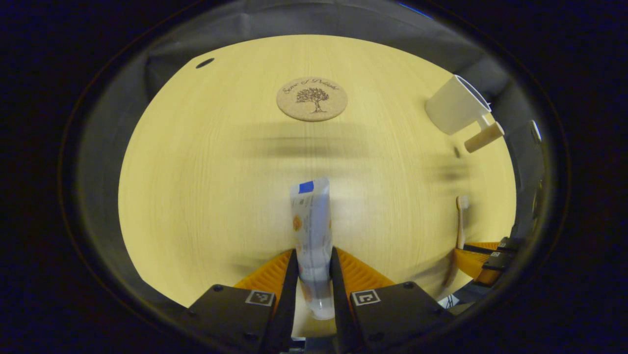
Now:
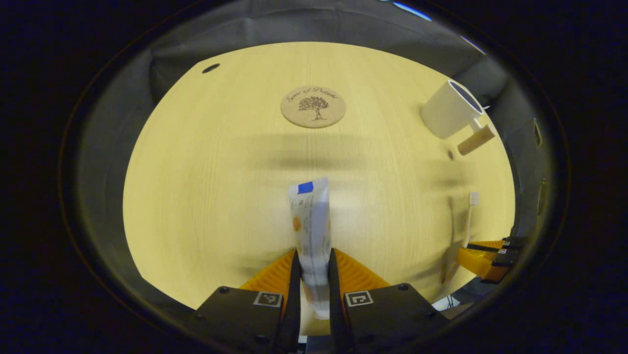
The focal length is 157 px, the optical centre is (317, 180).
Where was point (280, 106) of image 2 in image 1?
[276, 98]
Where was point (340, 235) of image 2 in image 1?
[342, 233]
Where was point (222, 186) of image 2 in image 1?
[216, 185]
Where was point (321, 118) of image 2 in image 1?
[320, 110]
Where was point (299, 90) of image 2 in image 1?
[296, 81]
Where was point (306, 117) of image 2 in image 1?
[305, 110]
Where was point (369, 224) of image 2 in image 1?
[373, 224]
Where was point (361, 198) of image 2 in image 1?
[364, 197]
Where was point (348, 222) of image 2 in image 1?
[351, 223]
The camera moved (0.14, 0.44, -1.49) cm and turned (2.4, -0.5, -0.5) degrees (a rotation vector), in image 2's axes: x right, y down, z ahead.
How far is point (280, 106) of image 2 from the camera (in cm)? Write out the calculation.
Match in image 1: (276, 98)
Lens distortion: too large to triangulate
Depth ≈ 21.9 cm
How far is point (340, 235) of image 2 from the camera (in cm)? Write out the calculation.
Match in image 1: (342, 233)
Lens distortion: too large to triangulate
Depth ≈ 17.2 cm
